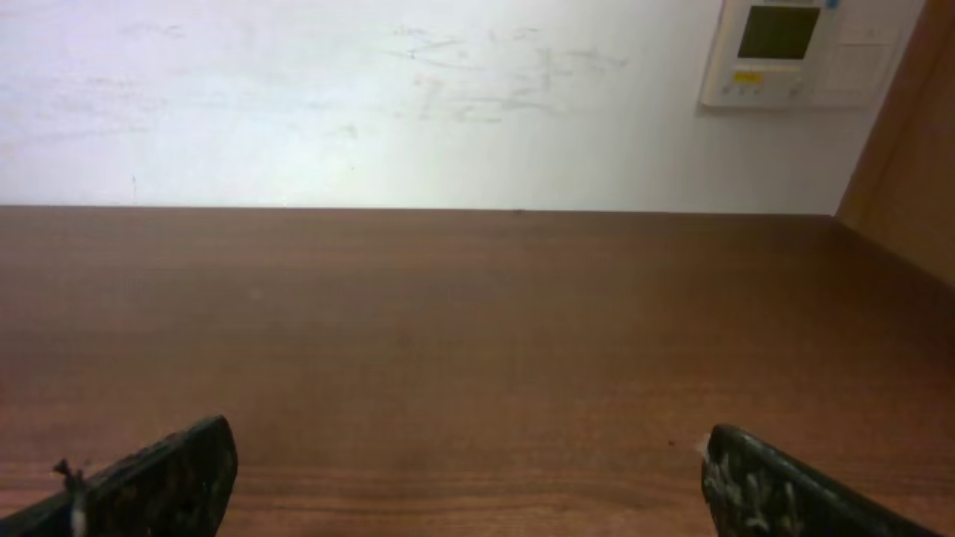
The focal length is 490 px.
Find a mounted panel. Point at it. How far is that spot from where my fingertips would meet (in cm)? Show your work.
Where the fingertips would meet: at (472, 445), depth ≈ 9.5 cm
Mounted panel: at (784, 54), depth ≈ 54.5 cm
Ahead = object depth − fingertip depth = 54.5 − 9.5 = 45.0 cm
Right of the fingertips ≈ 35.4 cm
Down from the fingertips ≈ -27.7 cm
Total distance = √(ahead² + right² + down²) = √(45.0² + 35.4² + (-27.7)²) = 63.6 cm
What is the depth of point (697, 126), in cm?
59.3
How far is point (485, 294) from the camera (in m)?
0.458
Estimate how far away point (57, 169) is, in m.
0.569
